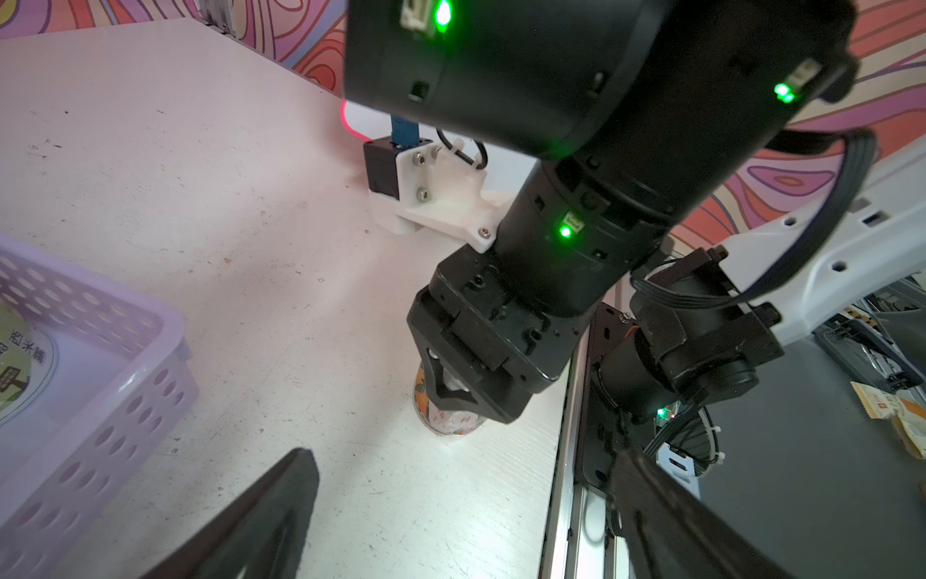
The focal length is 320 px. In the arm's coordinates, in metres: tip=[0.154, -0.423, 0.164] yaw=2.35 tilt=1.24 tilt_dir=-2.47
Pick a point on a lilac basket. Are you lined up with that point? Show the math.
Lilac basket: at (120, 391)
Spot straight below the gripper: (392, 541)
Offset right in the picture ~ -0.132 m
Offset up in the picture ~ 0.035 m
Picture right, in the arm's axes = (cos(yaw), sin(yaw)) = (cos(2.35), sin(2.35)) = (-0.703, 0.711)
Picture up, in the arm's axes = (-sin(yaw), cos(yaw)) = (-0.711, -0.703)
Move = offset right * picture right + offset up * picture up = -0.132 * (-0.703, 0.711) + 0.035 * (-0.711, -0.703) = (0.068, -0.118) m
Target = tip + move = (0.154, -0.423) + (0.068, -0.118) = (0.222, -0.541) m
Distance to move = sqrt(0.068**2 + (-0.118)**2) = 0.136 m
Lined up (within 0.02 m)? 0.136 >= 0.02, so no
